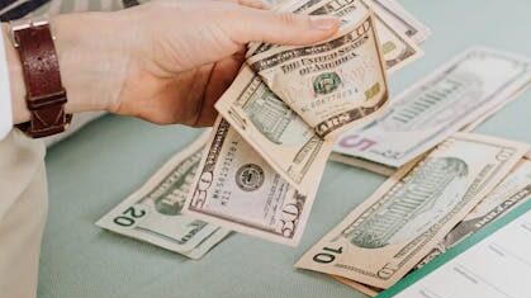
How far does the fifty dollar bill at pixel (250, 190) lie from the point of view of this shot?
1114 mm
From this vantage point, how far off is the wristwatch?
1071 mm
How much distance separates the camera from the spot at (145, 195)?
1156 mm
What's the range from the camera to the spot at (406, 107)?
1224 mm
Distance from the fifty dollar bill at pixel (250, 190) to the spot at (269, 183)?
12 mm
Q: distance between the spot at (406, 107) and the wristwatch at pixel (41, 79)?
253 mm
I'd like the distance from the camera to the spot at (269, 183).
1119 mm
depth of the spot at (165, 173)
1174 mm
